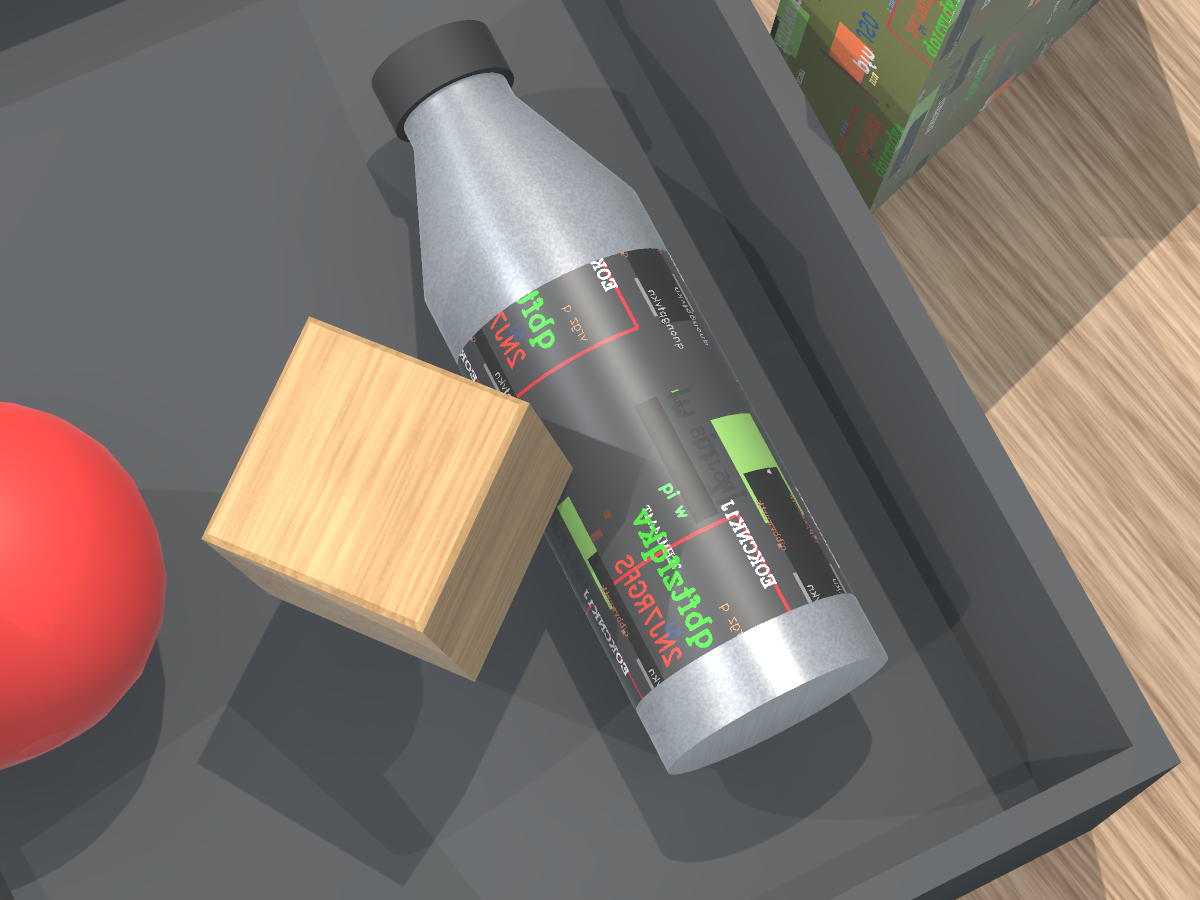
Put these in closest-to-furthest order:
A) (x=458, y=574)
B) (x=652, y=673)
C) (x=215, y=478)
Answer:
1. (x=458, y=574)
2. (x=652, y=673)
3. (x=215, y=478)

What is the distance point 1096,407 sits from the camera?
68.0cm

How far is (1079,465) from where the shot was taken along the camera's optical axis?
67.5 centimetres

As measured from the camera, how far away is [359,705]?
64.2 cm

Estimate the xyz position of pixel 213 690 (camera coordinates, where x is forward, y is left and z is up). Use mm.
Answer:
(640, 86, -53)

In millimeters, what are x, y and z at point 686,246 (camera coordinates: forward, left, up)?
(681, -20, 48)

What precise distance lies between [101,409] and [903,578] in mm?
187

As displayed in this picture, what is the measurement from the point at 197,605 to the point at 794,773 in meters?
0.138

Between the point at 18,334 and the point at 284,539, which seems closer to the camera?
the point at 284,539

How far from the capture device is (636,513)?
0.607 metres

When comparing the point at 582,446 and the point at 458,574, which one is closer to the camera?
the point at 458,574

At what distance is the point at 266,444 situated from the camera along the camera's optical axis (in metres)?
0.575

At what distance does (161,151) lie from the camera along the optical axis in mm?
678

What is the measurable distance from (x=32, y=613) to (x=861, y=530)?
0.197 metres

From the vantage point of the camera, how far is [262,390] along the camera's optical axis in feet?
2.173

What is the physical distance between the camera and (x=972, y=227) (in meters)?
0.692

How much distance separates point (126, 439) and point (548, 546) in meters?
0.099

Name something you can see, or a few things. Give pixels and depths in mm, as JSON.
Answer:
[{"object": "bottle", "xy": [626, 411], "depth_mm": 611}]
